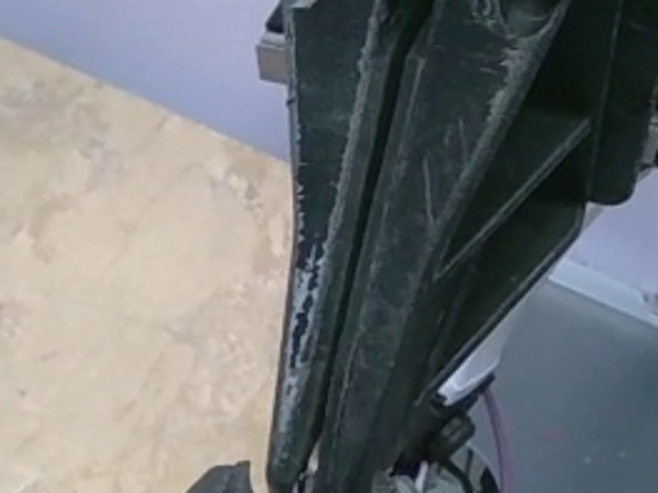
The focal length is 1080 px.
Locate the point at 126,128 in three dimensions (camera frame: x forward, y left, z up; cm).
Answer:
(91.5, 16.8, 9.7)

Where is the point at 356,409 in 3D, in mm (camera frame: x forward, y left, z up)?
(151, -4, -23)

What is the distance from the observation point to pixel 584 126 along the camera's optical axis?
0.18 m

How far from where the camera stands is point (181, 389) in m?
0.76

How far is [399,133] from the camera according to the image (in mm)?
149

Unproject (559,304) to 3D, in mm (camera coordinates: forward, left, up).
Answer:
(941, -204, -52)

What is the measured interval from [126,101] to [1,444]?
352 mm

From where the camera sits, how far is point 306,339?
0.15 metres

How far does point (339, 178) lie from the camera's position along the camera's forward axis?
152 millimetres

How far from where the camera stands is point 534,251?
187mm

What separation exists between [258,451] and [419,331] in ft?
2.01

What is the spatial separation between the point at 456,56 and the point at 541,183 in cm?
5.1

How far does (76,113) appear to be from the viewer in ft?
2.97

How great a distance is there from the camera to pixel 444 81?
0.15 meters

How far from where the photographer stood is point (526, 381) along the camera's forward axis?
2.844 ft
